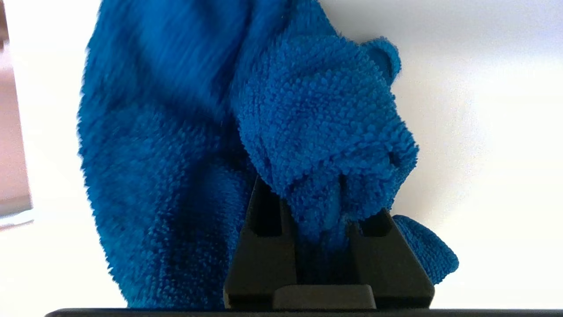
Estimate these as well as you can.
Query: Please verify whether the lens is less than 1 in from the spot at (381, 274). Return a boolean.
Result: False
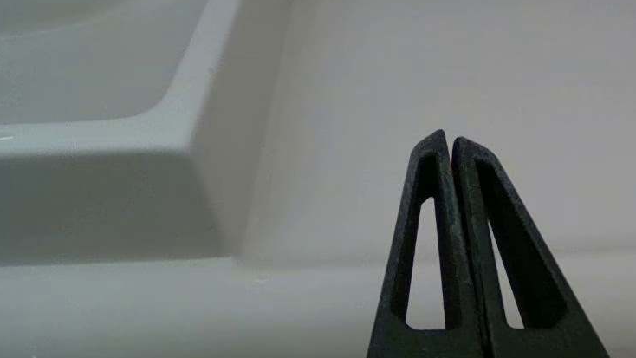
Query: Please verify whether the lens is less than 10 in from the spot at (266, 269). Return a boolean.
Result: True
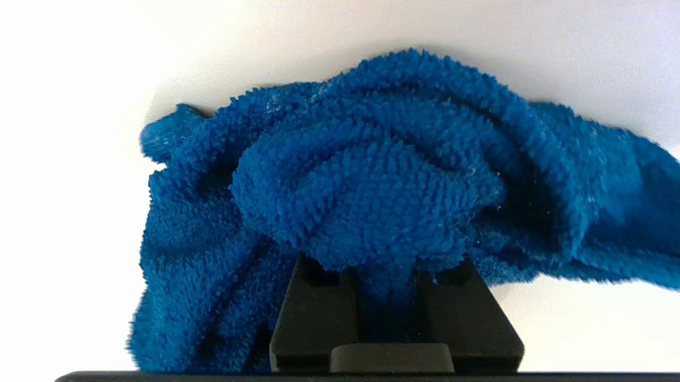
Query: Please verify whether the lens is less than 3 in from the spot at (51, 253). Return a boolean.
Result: False
